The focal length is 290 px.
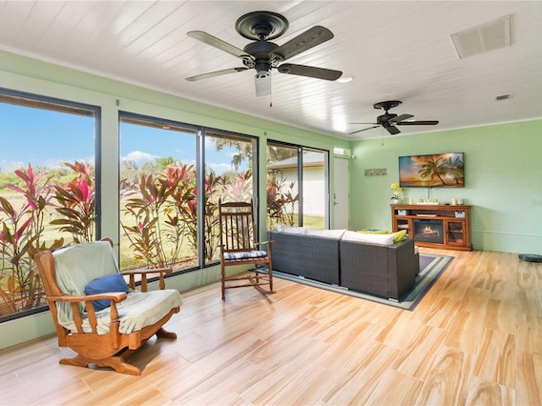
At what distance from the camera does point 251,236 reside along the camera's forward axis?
4496 mm

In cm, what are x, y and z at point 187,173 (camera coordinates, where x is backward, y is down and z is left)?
(-395, -40, 115)

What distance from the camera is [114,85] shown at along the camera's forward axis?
3.21m

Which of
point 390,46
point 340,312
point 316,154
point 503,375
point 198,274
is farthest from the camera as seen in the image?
point 316,154

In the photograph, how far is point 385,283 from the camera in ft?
11.4

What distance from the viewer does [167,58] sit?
109 inches

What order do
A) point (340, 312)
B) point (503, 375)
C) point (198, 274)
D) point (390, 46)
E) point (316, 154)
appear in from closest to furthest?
point (503, 375) → point (390, 46) → point (340, 312) → point (198, 274) → point (316, 154)

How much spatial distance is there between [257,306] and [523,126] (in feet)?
20.0

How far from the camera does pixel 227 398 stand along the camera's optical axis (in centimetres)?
186

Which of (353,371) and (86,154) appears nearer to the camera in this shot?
(353,371)

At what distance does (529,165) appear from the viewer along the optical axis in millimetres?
5714

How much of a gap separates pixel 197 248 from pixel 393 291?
102 inches

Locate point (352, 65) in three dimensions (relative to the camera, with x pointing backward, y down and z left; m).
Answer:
(-3.06, -1.43, -0.84)

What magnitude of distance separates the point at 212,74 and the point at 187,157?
1.78 meters

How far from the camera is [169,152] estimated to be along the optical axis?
376 centimetres

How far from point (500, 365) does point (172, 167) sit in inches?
149

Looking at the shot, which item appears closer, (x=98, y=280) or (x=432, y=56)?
(x=98, y=280)

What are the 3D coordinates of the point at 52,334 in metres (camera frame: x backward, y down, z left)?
(-2.69, 1.25, 2.09)

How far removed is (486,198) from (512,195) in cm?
42

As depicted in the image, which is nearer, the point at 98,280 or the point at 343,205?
the point at 98,280

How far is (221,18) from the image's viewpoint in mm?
2146

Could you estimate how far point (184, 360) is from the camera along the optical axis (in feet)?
7.46

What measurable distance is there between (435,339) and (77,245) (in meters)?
3.24
